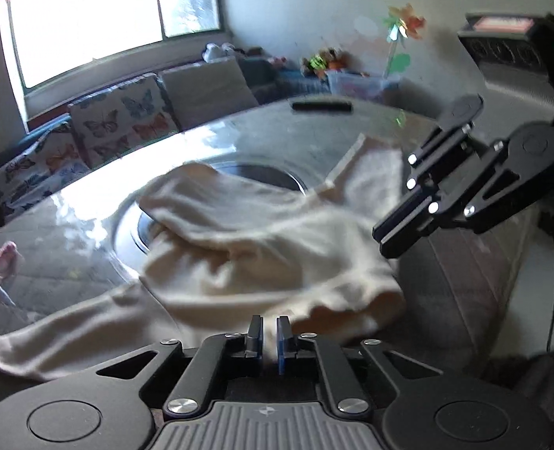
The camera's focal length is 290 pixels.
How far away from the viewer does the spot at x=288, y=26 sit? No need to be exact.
approx. 203 cm
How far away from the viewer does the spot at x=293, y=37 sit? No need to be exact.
approx. 207 cm
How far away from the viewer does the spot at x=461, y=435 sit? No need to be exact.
approx. 4 cm
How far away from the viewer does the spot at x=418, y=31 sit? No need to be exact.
approx. 127 cm
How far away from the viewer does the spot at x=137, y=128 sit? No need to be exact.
approx. 157 cm
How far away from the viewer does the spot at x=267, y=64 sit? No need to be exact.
approx. 213 cm
